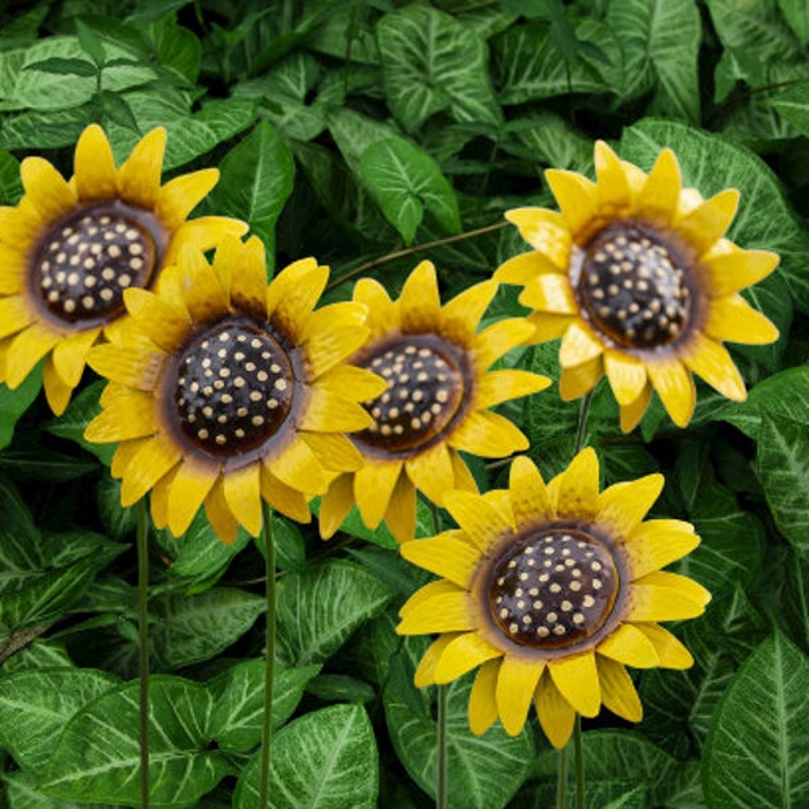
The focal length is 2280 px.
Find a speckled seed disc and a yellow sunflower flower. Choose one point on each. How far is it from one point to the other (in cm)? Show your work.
Speckled seed disc: pixel (553, 588), depth: about 135.6 cm
Yellow sunflower flower: pixel (552, 597), depth: about 135.4 cm
Offset across the image: about 0.6 cm
Depth offset = 135.6 - 135.4 = 0.2 cm
Straight-line distance = sqrt(offset across the image^2 + depth offset^2) = sqrt(0.6^2 + 0.2^2) = 0.6 cm
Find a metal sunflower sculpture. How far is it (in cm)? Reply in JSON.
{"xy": [231, 391], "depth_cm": 134.9}
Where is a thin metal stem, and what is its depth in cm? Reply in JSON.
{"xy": [267, 658], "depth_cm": 141.5}
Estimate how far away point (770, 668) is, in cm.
171.6
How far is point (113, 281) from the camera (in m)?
1.374
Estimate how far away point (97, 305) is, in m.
1.377
